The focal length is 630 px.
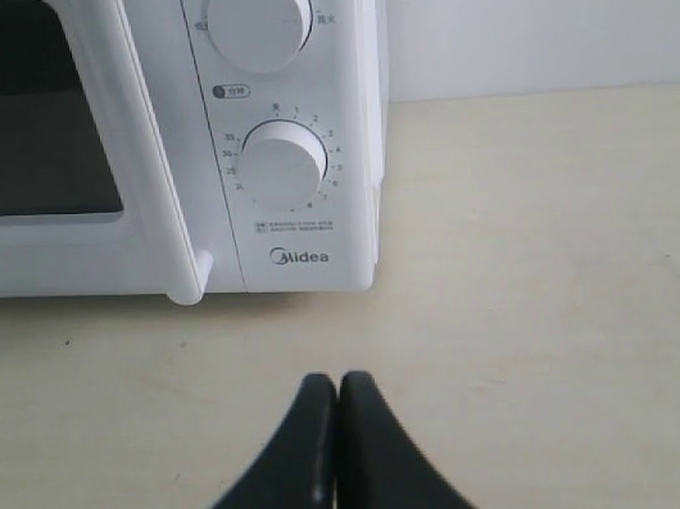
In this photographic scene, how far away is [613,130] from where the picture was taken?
1.852 ft

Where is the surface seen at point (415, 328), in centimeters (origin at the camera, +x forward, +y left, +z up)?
(38.4, -4.6, -4.5)

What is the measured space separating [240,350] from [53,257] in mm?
125

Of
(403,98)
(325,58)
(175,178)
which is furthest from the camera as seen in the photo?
(403,98)

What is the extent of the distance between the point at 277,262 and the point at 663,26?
448 millimetres

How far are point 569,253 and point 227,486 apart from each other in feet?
0.875

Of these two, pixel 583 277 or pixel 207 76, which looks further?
pixel 583 277

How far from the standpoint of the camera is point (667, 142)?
0.536m

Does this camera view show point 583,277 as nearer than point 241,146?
No

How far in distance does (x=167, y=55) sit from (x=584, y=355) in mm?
272

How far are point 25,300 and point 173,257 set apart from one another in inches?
6.72

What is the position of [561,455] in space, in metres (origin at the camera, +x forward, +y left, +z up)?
(0.304, -0.105, -0.096)

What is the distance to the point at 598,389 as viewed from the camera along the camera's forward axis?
334 mm

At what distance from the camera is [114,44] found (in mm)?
277

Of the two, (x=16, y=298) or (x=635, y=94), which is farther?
(x=635, y=94)

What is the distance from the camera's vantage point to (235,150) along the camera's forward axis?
1.115 feet

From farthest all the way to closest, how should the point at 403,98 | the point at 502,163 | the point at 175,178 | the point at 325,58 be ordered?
the point at 403,98 > the point at 502,163 > the point at 175,178 > the point at 325,58

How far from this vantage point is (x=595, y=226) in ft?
1.482

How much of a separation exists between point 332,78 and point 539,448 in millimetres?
205

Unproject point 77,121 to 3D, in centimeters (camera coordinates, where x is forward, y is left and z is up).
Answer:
(33.9, 14.0, 7.1)

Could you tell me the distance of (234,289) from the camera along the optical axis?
397 mm

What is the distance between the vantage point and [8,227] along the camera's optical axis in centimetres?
37.1

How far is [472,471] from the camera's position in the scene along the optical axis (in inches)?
11.87
